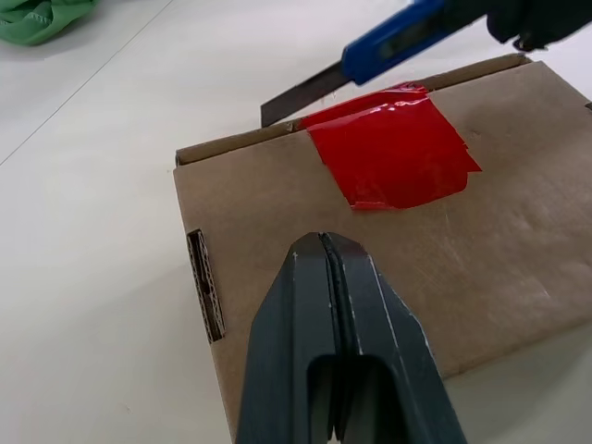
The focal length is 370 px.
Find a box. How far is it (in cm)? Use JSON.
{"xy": [487, 263], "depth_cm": 10.3}
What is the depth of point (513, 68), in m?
0.147
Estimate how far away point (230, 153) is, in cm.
13.5
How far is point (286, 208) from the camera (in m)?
0.119
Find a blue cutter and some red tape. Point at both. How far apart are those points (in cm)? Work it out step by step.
Blue cutter: pixel (426, 22), depth ≈ 12.9 cm
Red tape: pixel (391, 152), depth ≈ 12.9 cm
Gap in the image plane ≈ 4.9 cm
Depth gap = 12.9 - 12.9 = 0.0 cm
Total distance = √(gap in the image plane² + depth gap²) = √(4.9² + 0.0²) = 4.9 cm
